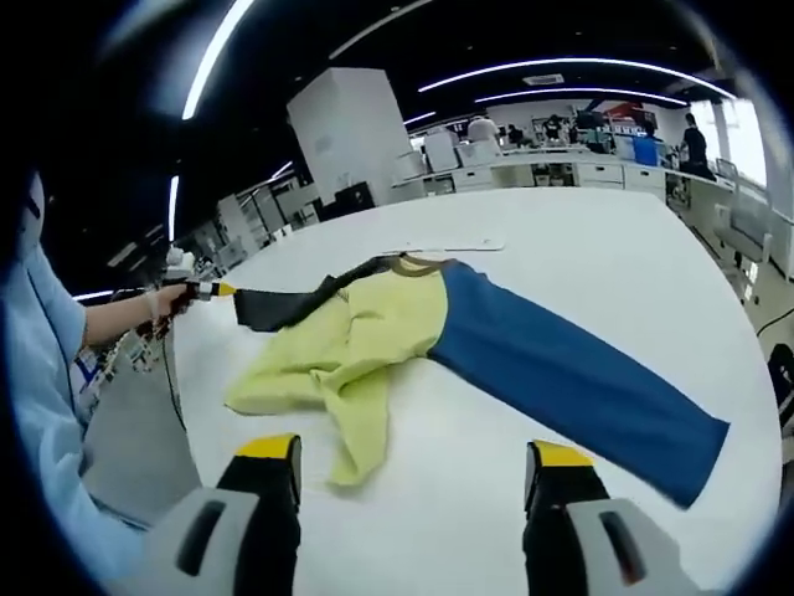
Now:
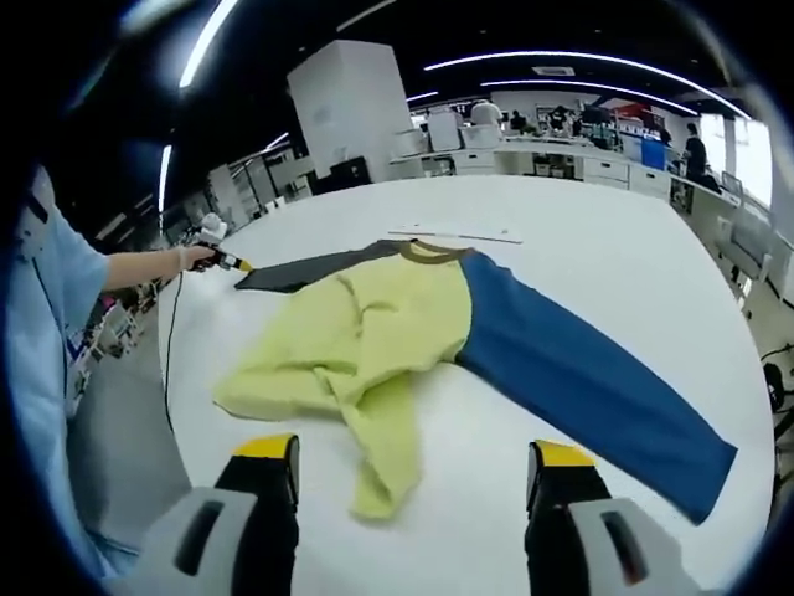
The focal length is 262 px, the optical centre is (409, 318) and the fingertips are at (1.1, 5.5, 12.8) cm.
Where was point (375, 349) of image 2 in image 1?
[358, 348]
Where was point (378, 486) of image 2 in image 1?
[350, 460]
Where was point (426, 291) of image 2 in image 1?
[408, 299]
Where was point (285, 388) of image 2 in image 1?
[285, 387]
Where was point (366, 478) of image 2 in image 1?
[342, 455]
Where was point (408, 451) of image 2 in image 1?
[378, 430]
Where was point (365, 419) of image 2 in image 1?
[342, 402]
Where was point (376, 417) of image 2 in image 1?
[353, 402]
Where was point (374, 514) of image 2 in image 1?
[343, 482]
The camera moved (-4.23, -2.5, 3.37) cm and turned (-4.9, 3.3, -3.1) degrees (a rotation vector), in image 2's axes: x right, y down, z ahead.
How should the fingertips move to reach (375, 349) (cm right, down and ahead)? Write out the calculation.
Match in image 1: (358, 348)
Lens distortion: small
Corrected for the turn = (358, 348) rotated by (4.9, -3.3, 3.1) degrees = (342, 322)
Shift in x = 342 - 375 = -33 px
Pixels from centre = 342 - 409 = -67 px
Depth = (focal length * move right - pixels from centre * move ahead) / shift = (262 * (-4.23) - (-67) * 3.37) / (-33) = (-1108.26 - (-225.79)) / (-33) = -882.47 / (-33) = 26.7 cm
Right of the camera ~ -3.6 cm
Down from the camera ~ 3.3 cm
Offset = (right, down, depth) - fingertips = (-3.6, 3.3, 26.7) - (1.1, 5.5, 12.8) = (-4.7, -2.2, 13.9) cm
Would closing now pinch that exact spot? no
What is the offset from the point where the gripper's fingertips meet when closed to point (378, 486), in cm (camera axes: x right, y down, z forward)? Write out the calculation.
Match in image 1: (350, 460)
Lens distortion: too large to triangulate
Depth ~ 16.5 cm
Right of the camera ~ -2.3 cm
Down from the camera ~ 12.5 cm
Offset = (right, down, depth) - fingertips = (-2.3, 12.5, 16.5) - (1.1, 5.5, 12.8) = (-3.4, 7.0, 3.7) cm
Would closing now pinch that exact spot? no
